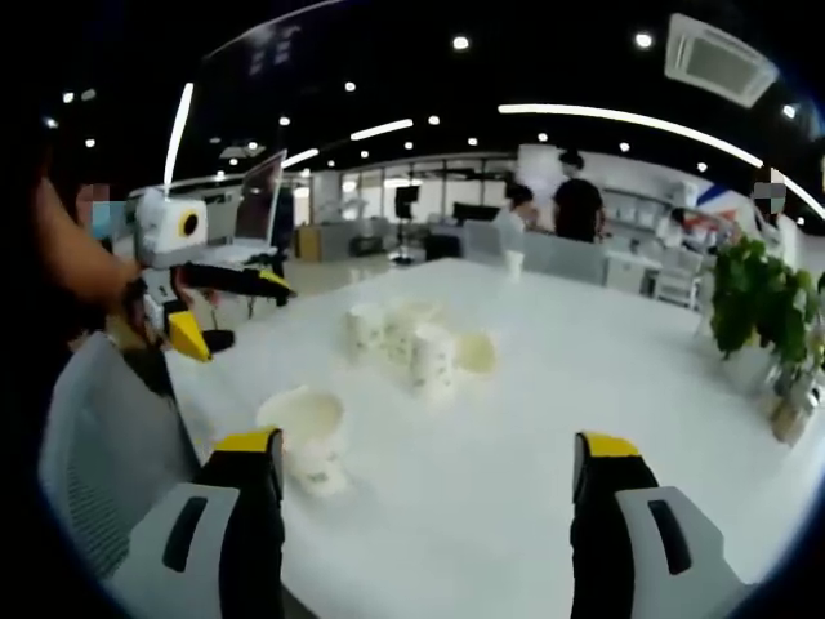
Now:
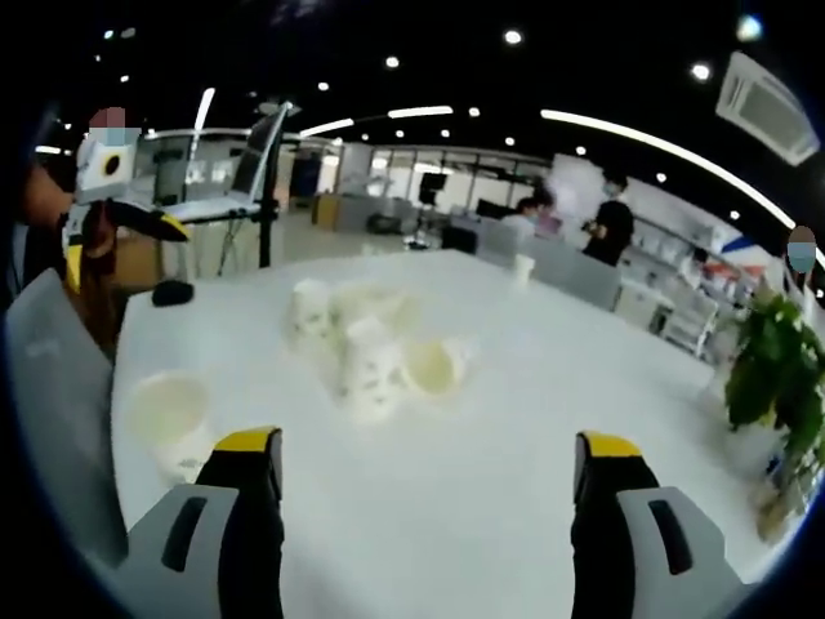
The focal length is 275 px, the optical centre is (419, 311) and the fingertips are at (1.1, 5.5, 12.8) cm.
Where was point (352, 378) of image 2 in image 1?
[425, 370]
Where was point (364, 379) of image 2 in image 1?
[436, 368]
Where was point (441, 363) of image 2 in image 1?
[483, 347]
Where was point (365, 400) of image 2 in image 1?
[438, 385]
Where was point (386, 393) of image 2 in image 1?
[451, 377]
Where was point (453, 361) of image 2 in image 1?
[492, 344]
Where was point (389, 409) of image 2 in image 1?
[454, 390]
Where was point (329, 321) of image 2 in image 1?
[384, 334]
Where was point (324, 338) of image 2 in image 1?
[382, 349]
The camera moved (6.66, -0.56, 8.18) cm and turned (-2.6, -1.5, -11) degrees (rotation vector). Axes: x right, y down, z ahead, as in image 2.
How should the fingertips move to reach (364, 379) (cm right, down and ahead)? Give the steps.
Same point in image 1: (436, 368)
Lens distortion: small
Without the rotation = (436, 368) rotated by (2.6, 1.5, 11) degrees = (433, 358)
Shift in x = 433 − 364 = 69 px
Pixels from centre = 433 − 419 = 14 px
Depth = (focal length × move right − pixels from centre × move ahead) ÷ shift = (275 × 6.66 − 14 × 8.18) ÷ 69 = (1831.5 − 114.52) ÷ 69 = 1716.98 ÷ 69 = 24.9 cm
Right of the camera ≈ -5.2 cm
Down from the camera ≈ 6.5 cm
From the fingertips = (right, down, depth) − fingertips = (-5.2, 6.5, 24.9) − (1.1, 5.5, 12.8) = (-6.3, 1.0, 12.1) cm
Between the fingers? no
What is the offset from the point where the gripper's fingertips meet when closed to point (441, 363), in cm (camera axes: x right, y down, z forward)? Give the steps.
Same point in image 1: (483, 347)
Lens distortion: small
Without the rotation = (483, 347) rotated by (2.6, 1.5, 11) degrees = (483, 347)
Shift in x = 483 − 441 = 42 px
Pixels from centre = 483 − 419 = 64 px
Depth = (focal length × move right − pixels from centre × move ahead) ÷ shift = (275 × 6.66 − 64 × 8.18) ÷ 42 = (1831.5 − 523.52) ÷ 42 = 1307.98 ÷ 42 = 31.1 cm
Right of the camera = (x − centre x) × depth ÷ focal length = (441 − 419) × 31.1 ÷ 275 = 2.5 cm
Down from the camera = (y − centre y) × depth ÷ focal length = (363 − 311) × 31.1 ÷ 275 = 5.9 cm
From the fingertips = (right, down, depth) − fingertips = (2.5, 5.9, 31.1) − (1.1, 5.5, 12.8) = (1.4, 0.4, 18.3) cm
Between the fingers? no
